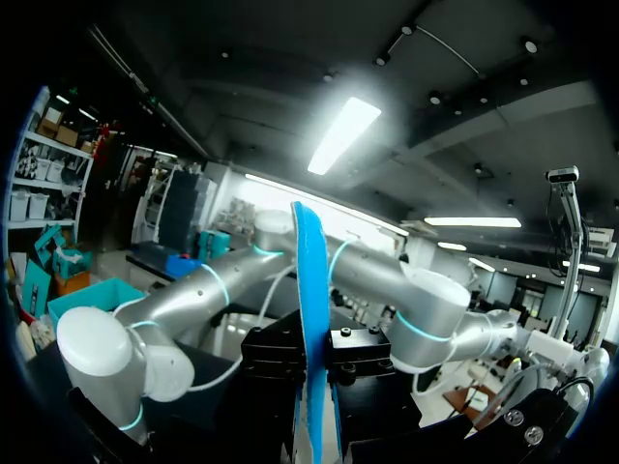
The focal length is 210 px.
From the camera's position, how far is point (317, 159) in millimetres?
3041

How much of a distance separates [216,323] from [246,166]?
5940 millimetres

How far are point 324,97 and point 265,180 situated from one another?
431.1 cm

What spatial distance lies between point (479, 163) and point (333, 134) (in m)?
2.78

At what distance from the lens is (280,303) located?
1.53 m

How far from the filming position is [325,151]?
8.637 ft

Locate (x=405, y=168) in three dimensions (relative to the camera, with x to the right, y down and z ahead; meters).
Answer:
(1.877, -1.531, 3.940)

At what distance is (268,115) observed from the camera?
3.70 meters

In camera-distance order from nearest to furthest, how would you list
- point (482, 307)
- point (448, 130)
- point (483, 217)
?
point (448, 130)
point (483, 217)
point (482, 307)

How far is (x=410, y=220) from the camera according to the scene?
20.511 feet

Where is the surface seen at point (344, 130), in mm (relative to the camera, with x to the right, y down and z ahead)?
(277, -1162, 1933)

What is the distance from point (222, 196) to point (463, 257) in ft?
29.17

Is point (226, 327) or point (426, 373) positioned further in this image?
point (426, 373)

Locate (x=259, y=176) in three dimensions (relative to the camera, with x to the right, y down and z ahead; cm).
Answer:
(-192.4, -206.9, 627.3)

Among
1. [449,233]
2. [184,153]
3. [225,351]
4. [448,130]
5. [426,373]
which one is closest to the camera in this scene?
[225,351]

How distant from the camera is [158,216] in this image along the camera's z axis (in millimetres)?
3332

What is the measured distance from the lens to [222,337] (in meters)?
1.11

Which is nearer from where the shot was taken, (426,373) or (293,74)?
(426,373)

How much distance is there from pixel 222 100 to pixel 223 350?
14.839ft

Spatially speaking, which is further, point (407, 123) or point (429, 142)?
point (407, 123)

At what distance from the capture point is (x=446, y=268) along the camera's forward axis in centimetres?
622.9

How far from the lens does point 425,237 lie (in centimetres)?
643.4

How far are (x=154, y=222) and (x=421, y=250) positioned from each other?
7812 mm
